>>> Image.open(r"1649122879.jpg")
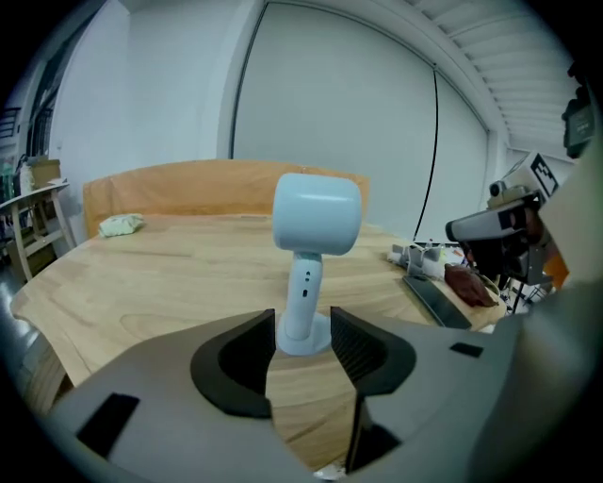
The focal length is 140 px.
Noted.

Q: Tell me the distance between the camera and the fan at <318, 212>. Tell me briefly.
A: Close to 8.3 cm.
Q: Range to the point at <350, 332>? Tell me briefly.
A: Its depth is about 6.6 cm.
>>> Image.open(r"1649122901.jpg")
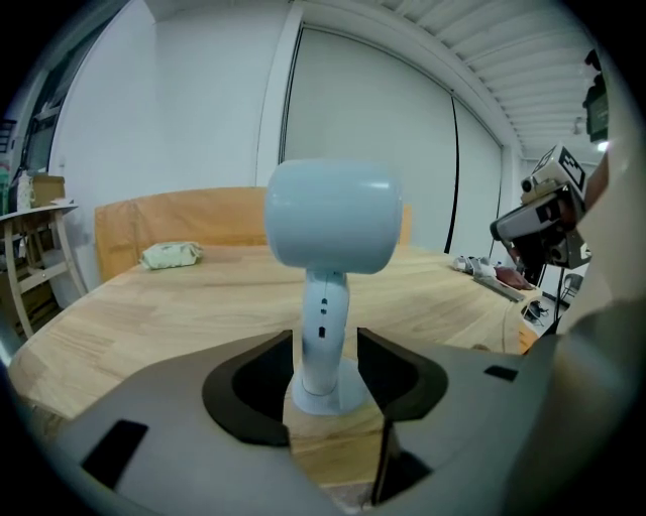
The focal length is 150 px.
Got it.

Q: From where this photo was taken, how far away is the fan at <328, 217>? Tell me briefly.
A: The camera is 6.4 cm from the fan at <328, 217>.
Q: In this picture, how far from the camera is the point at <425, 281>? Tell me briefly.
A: I'd estimate 36.4 cm.
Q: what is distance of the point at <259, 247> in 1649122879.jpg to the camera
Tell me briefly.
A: Roughly 37.0 cm.
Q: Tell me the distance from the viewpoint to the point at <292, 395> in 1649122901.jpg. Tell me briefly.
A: Roughly 10.9 cm.
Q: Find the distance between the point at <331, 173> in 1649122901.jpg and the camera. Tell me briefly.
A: Somewhere near 6.5 cm.
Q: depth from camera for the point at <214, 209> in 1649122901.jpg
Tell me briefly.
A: 58.8 cm from the camera.
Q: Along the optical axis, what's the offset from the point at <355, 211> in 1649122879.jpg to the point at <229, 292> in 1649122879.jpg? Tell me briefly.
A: Looks like 12.6 cm.
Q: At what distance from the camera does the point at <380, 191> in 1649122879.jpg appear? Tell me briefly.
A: Close to 103.5 cm.
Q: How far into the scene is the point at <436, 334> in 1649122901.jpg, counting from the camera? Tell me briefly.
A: Depth: 18.1 cm.
